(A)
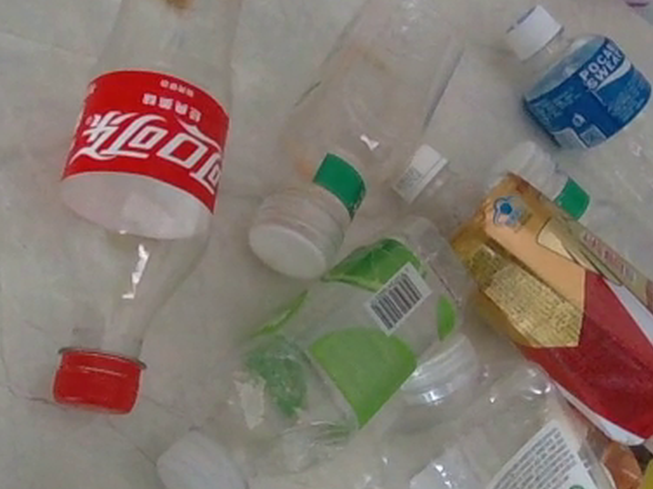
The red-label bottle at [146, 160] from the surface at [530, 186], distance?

20.1 cm

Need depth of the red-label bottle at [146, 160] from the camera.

Somewhere near 24.8 cm.

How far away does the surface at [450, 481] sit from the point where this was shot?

About 29.3 cm from the camera.

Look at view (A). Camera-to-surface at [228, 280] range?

The depth is 31.9 cm.

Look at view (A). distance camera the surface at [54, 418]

The camera is 26.3 cm from the surface at [54, 418].

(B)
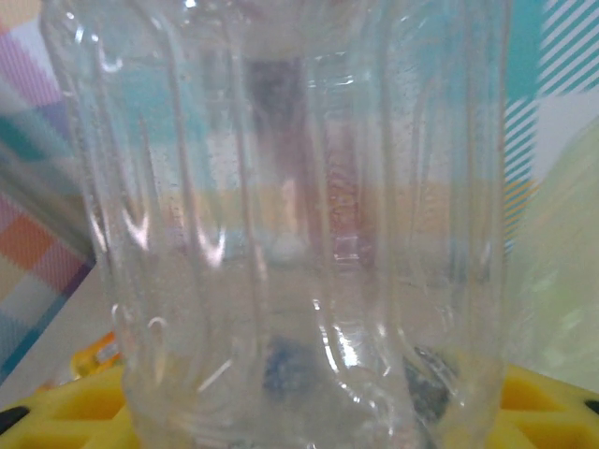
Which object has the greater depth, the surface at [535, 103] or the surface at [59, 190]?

The surface at [59, 190].

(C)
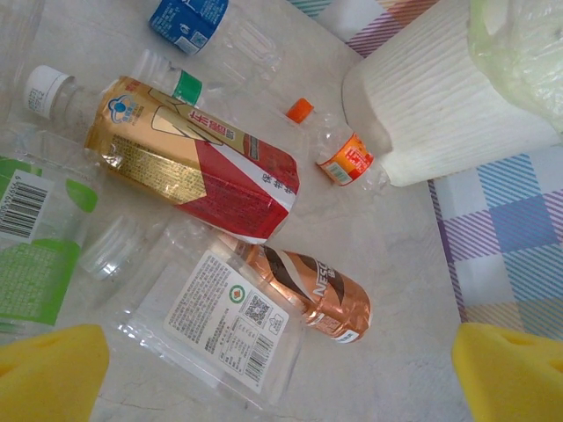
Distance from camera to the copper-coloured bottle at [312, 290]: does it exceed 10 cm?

yep

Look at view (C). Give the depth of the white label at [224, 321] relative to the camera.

22.7 cm or so.

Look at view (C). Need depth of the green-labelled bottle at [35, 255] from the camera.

That's 16.0 cm.

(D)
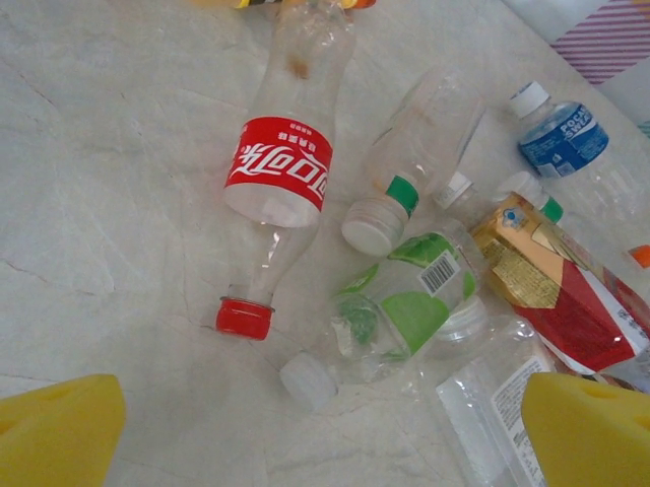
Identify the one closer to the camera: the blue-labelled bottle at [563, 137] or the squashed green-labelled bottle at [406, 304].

That's the squashed green-labelled bottle.

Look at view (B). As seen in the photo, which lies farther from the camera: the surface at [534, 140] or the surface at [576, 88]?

The surface at [534, 140], it's more distant.

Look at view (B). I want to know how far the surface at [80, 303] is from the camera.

The surface at [80, 303] sits about 74.0 cm away.

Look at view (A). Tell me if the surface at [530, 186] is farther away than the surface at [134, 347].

yep

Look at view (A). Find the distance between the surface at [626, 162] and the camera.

Close to 50.4 cm.

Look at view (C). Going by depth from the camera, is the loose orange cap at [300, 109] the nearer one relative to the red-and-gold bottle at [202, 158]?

nope

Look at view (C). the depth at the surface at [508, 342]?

Its depth is about 7.7 cm.

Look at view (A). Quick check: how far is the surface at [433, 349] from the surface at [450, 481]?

5.6 cm

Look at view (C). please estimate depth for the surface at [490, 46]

35.4 cm from the camera.

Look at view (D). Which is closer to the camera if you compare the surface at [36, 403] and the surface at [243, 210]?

The surface at [36, 403] is closer.

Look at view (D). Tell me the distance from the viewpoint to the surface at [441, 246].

26.6 cm, roughly.

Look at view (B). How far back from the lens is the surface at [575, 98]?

The camera is 27.2 cm from the surface at [575, 98].

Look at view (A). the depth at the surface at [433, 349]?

About 30.6 cm.

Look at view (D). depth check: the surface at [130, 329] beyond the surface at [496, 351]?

nope

